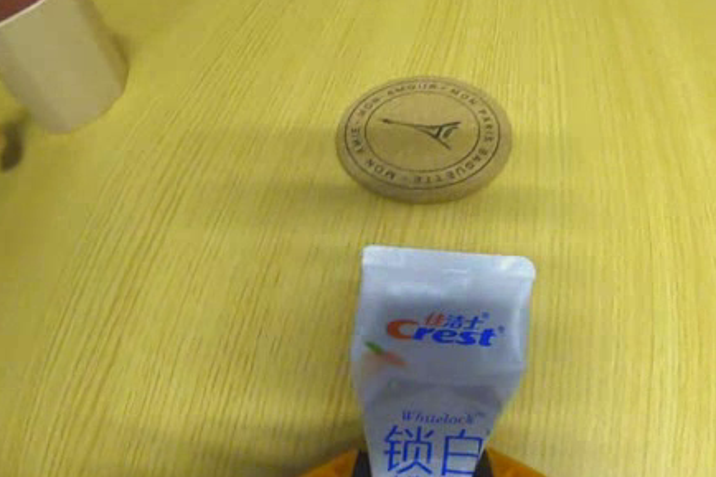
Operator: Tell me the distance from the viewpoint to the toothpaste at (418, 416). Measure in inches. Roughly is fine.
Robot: The z-distance from the camera to the toothpaste at (418, 416) is 5in.
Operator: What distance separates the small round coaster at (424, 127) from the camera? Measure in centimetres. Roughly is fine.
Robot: The small round coaster at (424, 127) has a depth from the camera of 29cm.
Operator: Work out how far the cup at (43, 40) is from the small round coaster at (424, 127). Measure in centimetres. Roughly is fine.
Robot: In the real scene, the cup at (43, 40) and the small round coaster at (424, 127) are separated by 23cm, point to point.
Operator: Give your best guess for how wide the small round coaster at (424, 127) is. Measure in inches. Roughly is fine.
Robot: Side to side, the width of the small round coaster at (424, 127) is about 4in.
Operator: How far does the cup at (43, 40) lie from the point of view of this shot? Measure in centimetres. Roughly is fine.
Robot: The depth of the cup at (43, 40) is 22cm.
